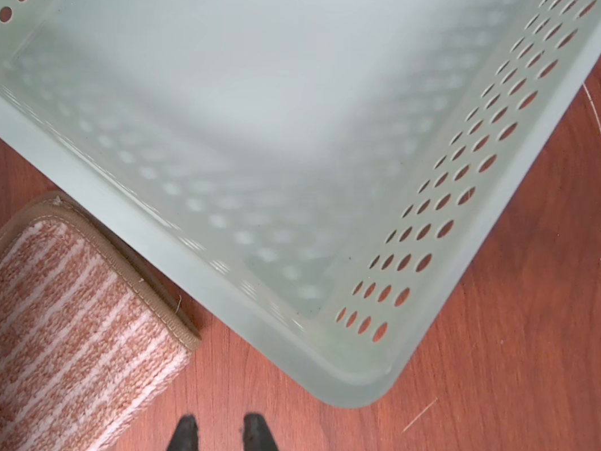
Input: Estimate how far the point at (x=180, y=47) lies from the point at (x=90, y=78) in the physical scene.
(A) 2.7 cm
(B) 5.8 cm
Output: (B) 5.8 cm
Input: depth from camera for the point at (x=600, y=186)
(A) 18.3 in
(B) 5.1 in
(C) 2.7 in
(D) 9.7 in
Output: (D) 9.7 in
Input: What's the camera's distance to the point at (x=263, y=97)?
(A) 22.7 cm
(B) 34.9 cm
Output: (A) 22.7 cm
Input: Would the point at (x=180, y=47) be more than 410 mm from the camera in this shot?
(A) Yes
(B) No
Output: (B) No
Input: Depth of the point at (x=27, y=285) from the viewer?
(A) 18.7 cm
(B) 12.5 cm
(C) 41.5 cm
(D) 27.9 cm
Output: (A) 18.7 cm
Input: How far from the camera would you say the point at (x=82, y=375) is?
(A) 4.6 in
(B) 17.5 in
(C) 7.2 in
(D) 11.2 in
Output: (C) 7.2 in
